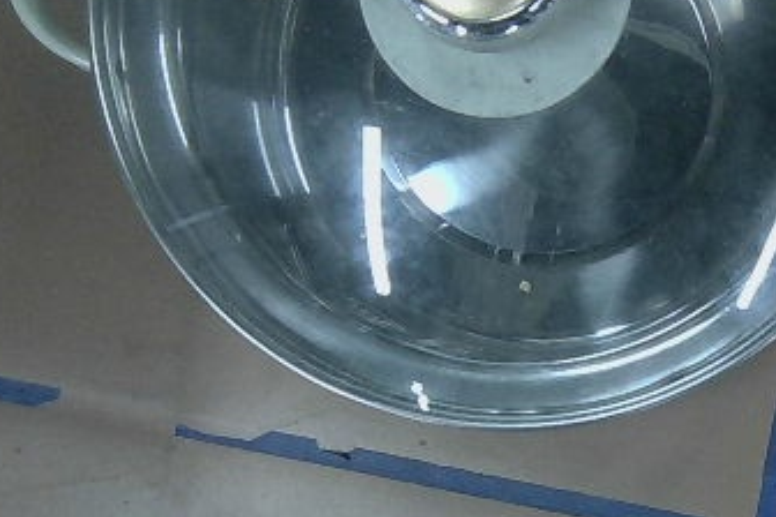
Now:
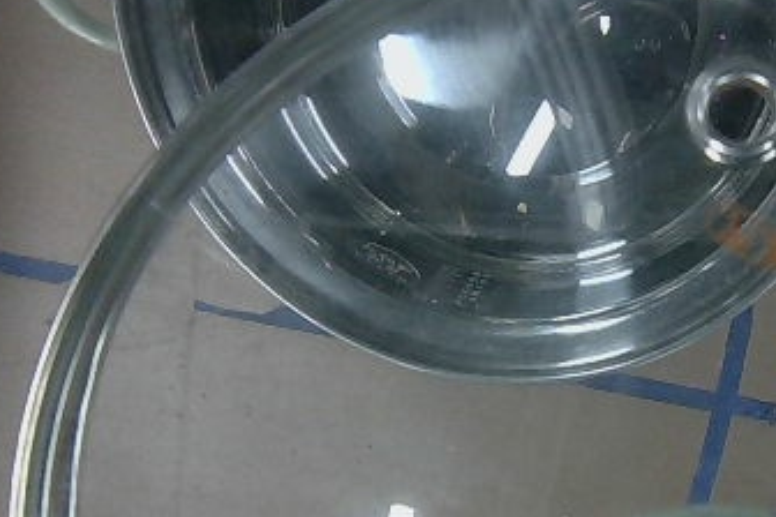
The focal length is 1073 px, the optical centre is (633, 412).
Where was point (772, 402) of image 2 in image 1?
out of view
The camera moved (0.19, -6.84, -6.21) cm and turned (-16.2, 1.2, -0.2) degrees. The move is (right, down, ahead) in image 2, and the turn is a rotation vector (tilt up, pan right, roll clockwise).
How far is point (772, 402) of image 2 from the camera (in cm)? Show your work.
Match in image 1: out of view, so can't triangulate
Depth: about 50.8 cm
